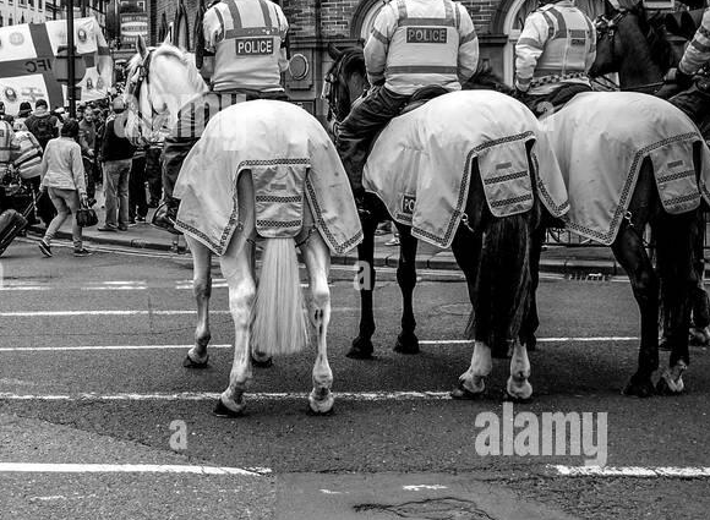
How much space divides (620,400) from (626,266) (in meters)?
0.85

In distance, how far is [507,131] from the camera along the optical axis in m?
6.64

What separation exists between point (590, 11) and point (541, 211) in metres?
12.5

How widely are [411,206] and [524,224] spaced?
0.68 m

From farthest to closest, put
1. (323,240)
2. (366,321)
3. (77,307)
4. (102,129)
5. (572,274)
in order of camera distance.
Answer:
(102,129)
(572,274)
(77,307)
(366,321)
(323,240)

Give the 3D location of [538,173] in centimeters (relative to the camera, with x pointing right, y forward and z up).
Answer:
(102, 684, 50)

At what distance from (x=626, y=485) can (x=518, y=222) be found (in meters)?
1.70

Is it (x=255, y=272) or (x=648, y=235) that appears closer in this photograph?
(x=255, y=272)

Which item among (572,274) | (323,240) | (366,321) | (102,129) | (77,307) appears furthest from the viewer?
(102,129)

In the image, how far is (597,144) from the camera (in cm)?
723

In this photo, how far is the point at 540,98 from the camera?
8.14 m

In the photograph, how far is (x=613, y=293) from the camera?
11.7 m

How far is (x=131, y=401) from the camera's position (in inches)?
264

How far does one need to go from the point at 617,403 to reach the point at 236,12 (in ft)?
10.4

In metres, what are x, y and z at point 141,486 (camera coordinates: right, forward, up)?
(-0.93, 5.08, -0.99)

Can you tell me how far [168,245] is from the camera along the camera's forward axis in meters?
15.9

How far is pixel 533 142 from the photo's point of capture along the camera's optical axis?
6750 millimetres

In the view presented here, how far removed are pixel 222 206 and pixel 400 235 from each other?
1.99 m

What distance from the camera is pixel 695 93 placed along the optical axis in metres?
8.25

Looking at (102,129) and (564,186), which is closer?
(564,186)

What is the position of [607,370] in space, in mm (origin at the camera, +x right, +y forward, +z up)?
(1593, 7883, -694)

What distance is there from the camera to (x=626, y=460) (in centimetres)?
579

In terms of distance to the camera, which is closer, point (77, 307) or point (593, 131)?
point (593, 131)
